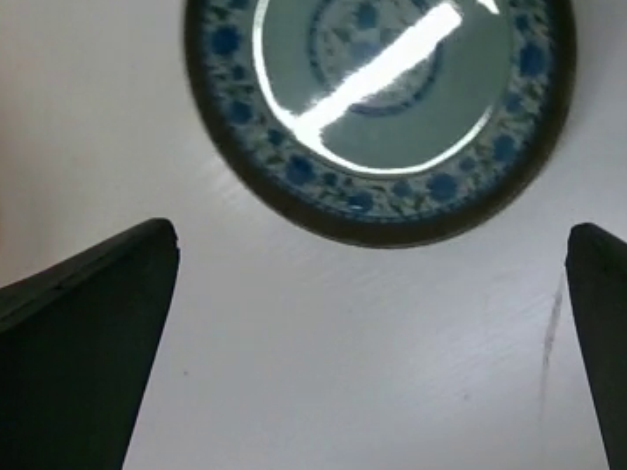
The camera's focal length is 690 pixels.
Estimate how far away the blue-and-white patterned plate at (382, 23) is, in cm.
26.4
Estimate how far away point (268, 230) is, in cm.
30.2
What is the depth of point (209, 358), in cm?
33.2
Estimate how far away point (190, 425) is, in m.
0.348
